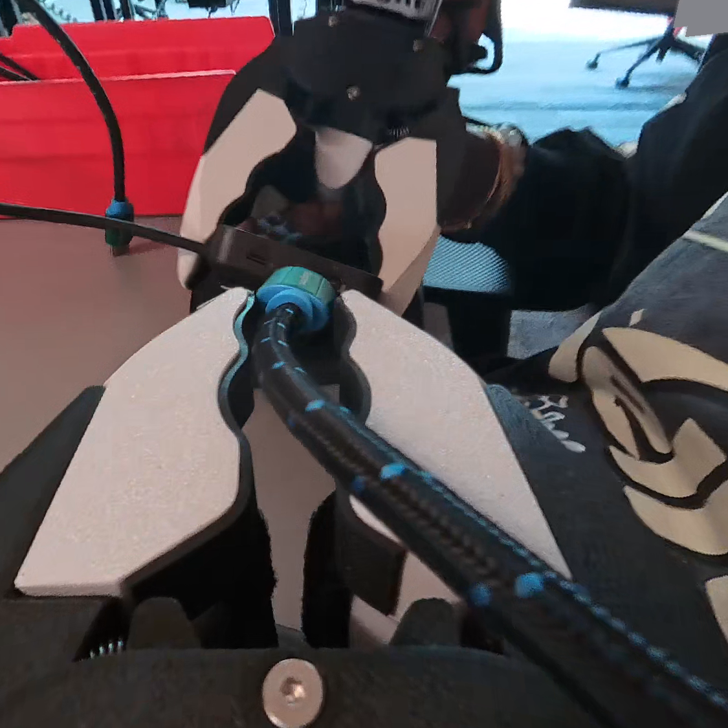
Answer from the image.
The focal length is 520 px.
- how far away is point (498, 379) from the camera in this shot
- 326mm or so.
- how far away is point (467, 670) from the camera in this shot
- 55mm or so.
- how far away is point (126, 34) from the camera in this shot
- 449mm or so.
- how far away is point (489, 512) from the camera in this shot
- 76mm or so.
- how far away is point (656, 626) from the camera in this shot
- 65mm or so.
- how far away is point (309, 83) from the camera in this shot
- 218mm or so.
